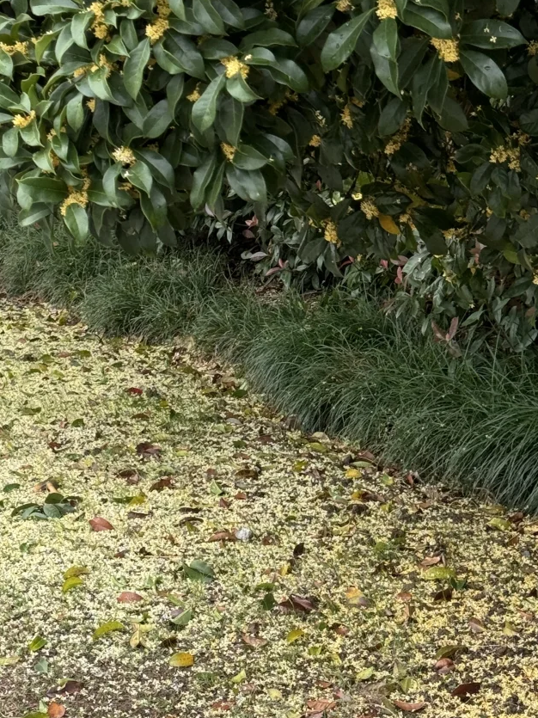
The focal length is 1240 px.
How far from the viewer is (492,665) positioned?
3.12m

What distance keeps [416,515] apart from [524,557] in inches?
15.6

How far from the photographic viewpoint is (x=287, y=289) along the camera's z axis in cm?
537

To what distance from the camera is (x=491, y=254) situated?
3.48m

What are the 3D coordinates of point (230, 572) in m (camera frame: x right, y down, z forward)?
(-0.11, 0.60, 3.57)

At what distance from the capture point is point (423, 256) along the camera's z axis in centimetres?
437

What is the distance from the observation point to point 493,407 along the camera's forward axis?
3.99m

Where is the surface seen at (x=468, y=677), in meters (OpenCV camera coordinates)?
(0.48, 0.77, 3.08)

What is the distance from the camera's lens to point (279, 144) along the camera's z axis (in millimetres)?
2221

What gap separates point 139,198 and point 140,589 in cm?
150

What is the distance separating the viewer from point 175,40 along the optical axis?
206 centimetres

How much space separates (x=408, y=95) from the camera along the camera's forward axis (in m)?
2.35

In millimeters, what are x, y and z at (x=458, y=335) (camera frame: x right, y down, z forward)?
(682, -84, 4483)

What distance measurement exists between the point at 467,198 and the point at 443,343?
1347mm

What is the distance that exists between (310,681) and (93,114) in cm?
153

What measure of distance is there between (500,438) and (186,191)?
1817mm

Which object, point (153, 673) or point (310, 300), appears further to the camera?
point (310, 300)

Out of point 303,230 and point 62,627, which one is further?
point 303,230

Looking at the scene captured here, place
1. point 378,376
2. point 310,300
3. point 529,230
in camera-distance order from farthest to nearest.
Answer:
1. point 310,300
2. point 378,376
3. point 529,230

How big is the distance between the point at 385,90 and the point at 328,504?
1.81 metres

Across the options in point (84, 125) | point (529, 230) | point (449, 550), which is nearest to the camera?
point (84, 125)

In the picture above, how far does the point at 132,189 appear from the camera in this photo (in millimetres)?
2346

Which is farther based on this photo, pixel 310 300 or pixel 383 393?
pixel 310 300
